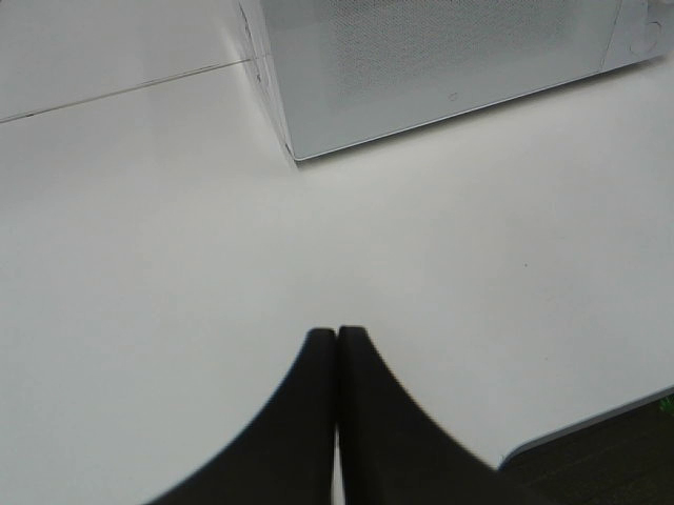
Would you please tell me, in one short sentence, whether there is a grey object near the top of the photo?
Yes, there is a grey object near the top of the photo.
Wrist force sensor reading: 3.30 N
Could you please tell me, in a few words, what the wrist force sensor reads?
3.30 N
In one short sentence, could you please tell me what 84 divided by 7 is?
84 divided by 7 is 12.
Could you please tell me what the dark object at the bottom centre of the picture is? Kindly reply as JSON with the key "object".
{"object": "gripper"}
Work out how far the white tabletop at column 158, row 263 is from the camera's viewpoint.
Its depth is about 18.5 inches.
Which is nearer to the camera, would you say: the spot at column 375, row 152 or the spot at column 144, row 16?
the spot at column 375, row 152
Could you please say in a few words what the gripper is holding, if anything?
Nothing, as far as visible.
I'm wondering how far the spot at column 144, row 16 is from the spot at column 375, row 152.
Close to 18.9 inches.
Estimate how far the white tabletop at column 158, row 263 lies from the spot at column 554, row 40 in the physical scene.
Around 16.9 inches.
